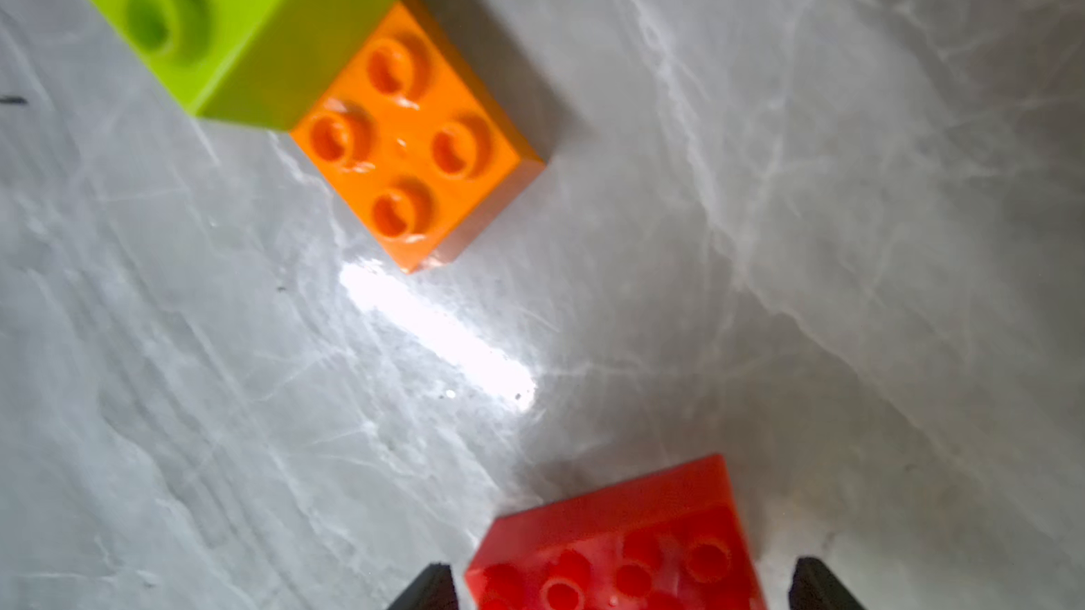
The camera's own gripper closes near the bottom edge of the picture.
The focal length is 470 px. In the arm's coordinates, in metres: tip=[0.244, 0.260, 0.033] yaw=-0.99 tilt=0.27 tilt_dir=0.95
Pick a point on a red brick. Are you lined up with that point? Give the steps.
Red brick: at (617, 595)
Spot straight below the gripper: (616, 584)
Offset right in the picture ≈ 0.001 m
Offset up in the picture ≈ -0.002 m
Picture right, in the arm's axes = (cos(yaw), sin(yaw)) = (cos(-0.99), sin(-0.99)) = (0.549, -0.836)
Picture up, in the arm's axes = (-sin(yaw), cos(yaw)) = (0.836, 0.549)
Move = offset right × picture right + offset up × picture up = 0.001 × (0.549, -0.836) + (-0.002) × (0.836, 0.549) = (-0.001, -0.002) m
Target = tip + move = (0.244, 0.260) + (-0.001, -0.002) = (0.243, 0.258) m
Length of the move = √((-0.001)² + (-0.002)²) = 0.002 m
Lined up (within 0.02 m)? 0.002 < 0.02, so yes
